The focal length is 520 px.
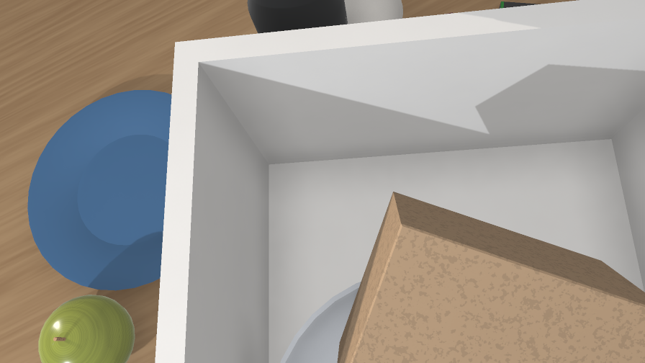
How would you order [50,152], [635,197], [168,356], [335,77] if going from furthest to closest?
[50,152]
[635,197]
[335,77]
[168,356]

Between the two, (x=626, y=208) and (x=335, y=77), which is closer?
(x=335, y=77)

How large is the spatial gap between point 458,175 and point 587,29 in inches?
6.69

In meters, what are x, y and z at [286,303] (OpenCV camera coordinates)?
(-0.028, 0.094, 0.402)

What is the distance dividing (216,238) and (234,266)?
37 mm

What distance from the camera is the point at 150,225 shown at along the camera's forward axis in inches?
17.12

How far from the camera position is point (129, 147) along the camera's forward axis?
18.10 inches

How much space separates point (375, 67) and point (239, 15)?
9.62 inches

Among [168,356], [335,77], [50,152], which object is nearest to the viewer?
[168,356]

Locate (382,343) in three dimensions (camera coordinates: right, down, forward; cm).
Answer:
(2.6, 7.1, 23.0)

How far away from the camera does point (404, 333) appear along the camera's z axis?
8.97 inches

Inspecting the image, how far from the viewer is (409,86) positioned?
12.36 inches

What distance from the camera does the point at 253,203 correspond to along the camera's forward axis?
0.378m

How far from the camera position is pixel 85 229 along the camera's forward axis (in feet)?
1.446

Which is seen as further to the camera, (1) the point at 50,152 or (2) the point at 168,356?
(1) the point at 50,152

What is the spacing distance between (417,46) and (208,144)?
12.4cm

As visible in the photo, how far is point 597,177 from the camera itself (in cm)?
40.0

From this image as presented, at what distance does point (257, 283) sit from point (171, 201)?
0.438ft

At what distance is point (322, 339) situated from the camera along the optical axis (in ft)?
1.124

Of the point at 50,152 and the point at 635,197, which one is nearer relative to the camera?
the point at 635,197

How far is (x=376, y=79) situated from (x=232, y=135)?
0.099 meters

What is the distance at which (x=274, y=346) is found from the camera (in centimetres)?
39.4

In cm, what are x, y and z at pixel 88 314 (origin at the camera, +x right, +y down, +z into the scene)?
(-16.4, 9.3, 36.7)
